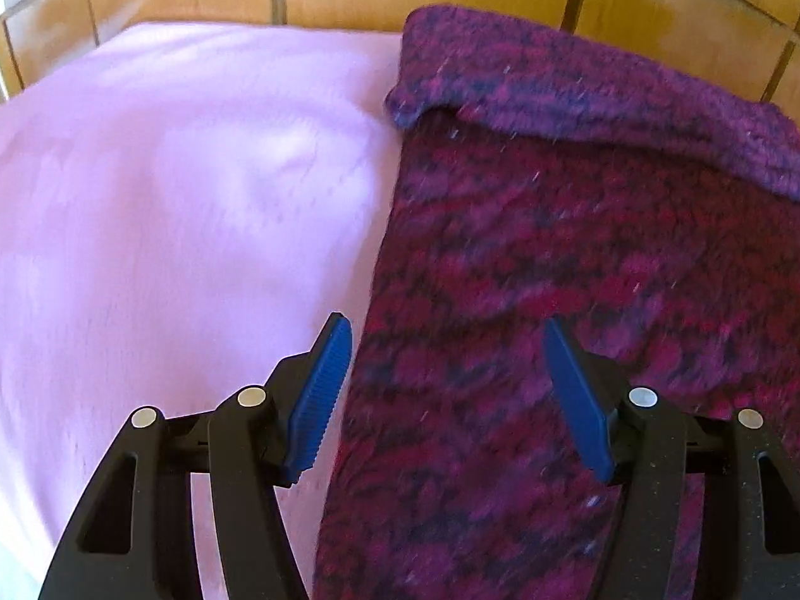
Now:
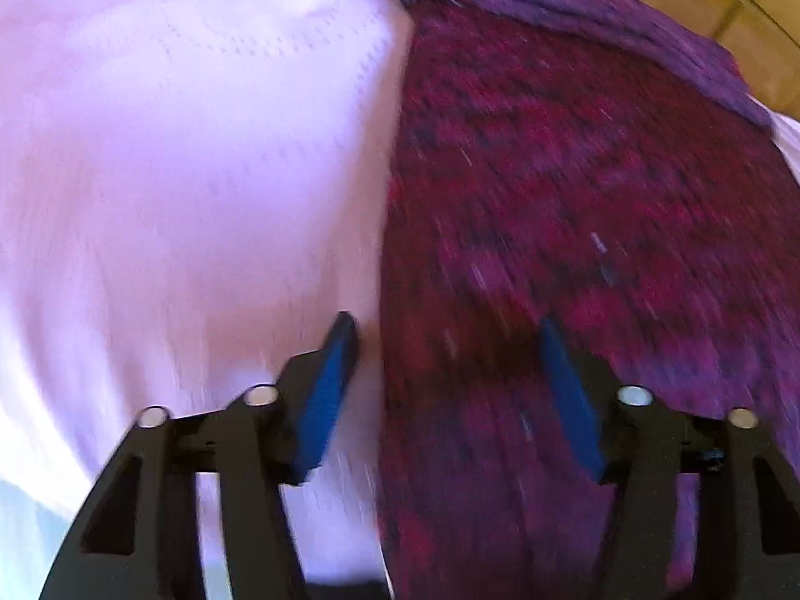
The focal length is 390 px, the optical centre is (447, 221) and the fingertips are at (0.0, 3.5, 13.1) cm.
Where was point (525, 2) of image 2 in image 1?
[541, 115]
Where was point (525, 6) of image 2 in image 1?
[541, 119]
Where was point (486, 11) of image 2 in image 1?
[495, 130]
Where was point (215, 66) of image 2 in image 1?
[181, 247]
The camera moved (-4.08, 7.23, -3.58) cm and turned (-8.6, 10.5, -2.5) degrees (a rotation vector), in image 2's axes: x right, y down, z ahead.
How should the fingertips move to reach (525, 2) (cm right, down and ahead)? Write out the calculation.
Same point in image 1: (541, 115)
Lens distortion: too large to triangulate
Depth by eye ≈ 25.5 cm
Right of the camera ≈ 5.9 cm
Down from the camera ≈ -16.5 cm
Offset = (right, down, depth) - fingertips = (5.9, -16.5, 25.5) - (0.0, 3.5, 13.1) = (5.9, -20.0, 12.4) cm
If I closed now, would that point be between the fingertips? no
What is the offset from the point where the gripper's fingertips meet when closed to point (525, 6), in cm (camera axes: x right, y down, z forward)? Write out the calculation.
Same point in image 1: (541, 119)
Lens distortion: too large to triangulate
Depth by eye ≈ 25.6 cm
Right of the camera ≈ 5.9 cm
Down from the camera ≈ -16.2 cm
Offset = (right, down, depth) - fingertips = (5.9, -16.2, 25.6) - (0.0, 3.5, 13.1) = (5.9, -19.7, 12.5) cm
If I closed now, would that point be between the fingertips? no
